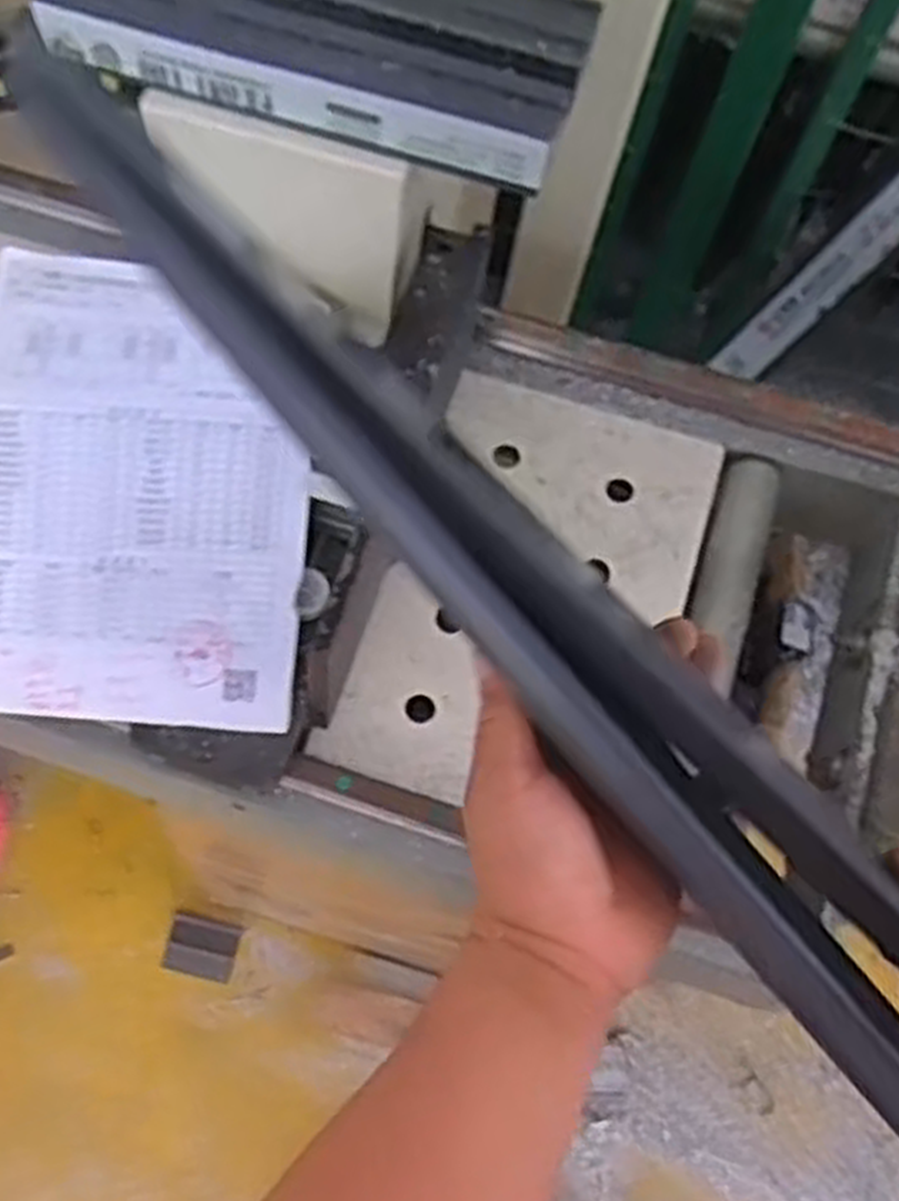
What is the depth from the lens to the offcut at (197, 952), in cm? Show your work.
Opposite edges: (166, 937), (237, 957)
True size parallel to the image plane ≈ 9.2 cm
Size in pixels = √((237 − 166)² + (957 − 937)²) = 74 px
Focal length ≈ 1120 px
Distance from the camera = focal length × true size ÷ size in pixels = 1120 × 9.2 ÷ 74 = 139.2 cm
